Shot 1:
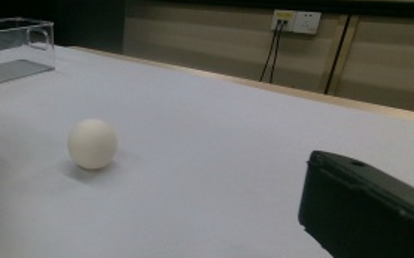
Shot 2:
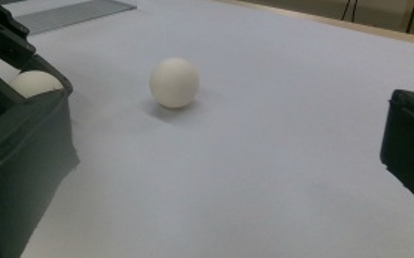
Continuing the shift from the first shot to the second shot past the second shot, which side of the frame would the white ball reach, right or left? Right
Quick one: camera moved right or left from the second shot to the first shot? Right
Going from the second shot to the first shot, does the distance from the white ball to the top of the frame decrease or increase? Increase
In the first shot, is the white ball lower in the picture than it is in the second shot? Yes
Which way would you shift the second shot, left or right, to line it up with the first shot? Left
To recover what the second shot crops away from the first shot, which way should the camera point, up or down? Up
